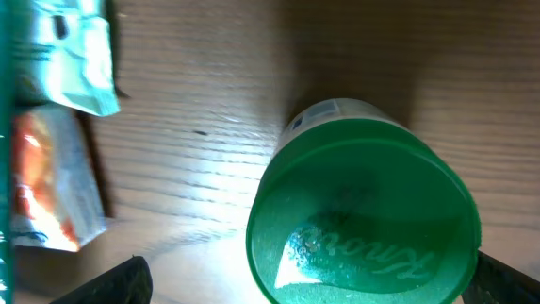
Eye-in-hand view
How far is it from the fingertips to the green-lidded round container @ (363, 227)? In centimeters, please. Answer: 2.9
